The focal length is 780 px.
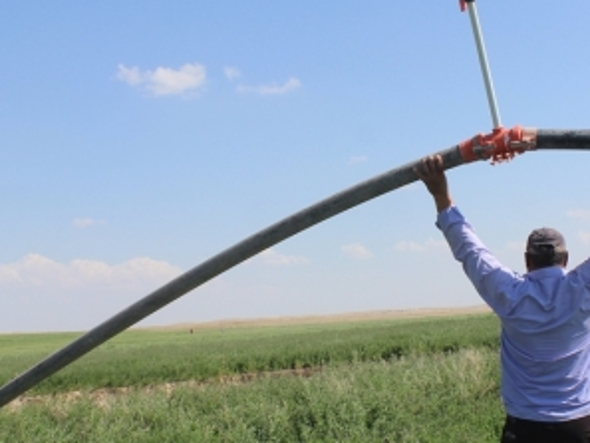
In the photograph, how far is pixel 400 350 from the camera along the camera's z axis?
24.0 metres

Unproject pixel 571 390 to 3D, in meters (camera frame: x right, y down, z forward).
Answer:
(1.30, 0.80, 3.55)

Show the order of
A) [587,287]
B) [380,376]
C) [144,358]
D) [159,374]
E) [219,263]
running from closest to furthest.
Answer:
[587,287] → [219,263] → [380,376] → [159,374] → [144,358]

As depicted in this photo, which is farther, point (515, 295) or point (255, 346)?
point (255, 346)

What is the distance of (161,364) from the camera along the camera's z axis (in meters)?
23.8

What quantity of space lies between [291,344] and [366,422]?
20.6 m

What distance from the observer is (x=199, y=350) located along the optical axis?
3032 centimetres

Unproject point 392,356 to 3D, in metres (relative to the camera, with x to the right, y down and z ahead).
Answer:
(2.79, 3.84, 21.87)

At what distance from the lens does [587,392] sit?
11.7ft

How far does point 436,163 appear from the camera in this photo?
4.09 meters

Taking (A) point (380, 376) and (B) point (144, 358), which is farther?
(B) point (144, 358)

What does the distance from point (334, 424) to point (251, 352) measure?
59.2 ft

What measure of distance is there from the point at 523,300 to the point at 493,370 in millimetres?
8158

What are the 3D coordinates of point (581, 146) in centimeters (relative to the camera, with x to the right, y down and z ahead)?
(153, -40, 403)

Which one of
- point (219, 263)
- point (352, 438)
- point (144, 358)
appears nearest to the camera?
point (219, 263)

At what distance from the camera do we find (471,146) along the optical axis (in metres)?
4.02

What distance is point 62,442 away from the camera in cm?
849

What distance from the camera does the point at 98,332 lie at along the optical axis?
199 inches

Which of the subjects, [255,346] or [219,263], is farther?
[255,346]

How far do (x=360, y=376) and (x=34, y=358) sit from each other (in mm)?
23168

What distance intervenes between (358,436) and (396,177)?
3748 millimetres

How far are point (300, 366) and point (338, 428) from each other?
51.0 ft

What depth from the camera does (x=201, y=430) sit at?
8.71 m
